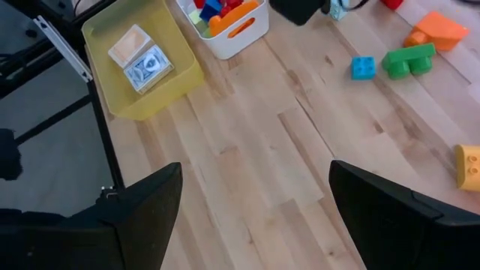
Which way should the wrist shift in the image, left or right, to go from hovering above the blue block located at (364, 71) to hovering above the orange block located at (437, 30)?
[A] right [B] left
A
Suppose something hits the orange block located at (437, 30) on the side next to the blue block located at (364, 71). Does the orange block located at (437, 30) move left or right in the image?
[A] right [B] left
A
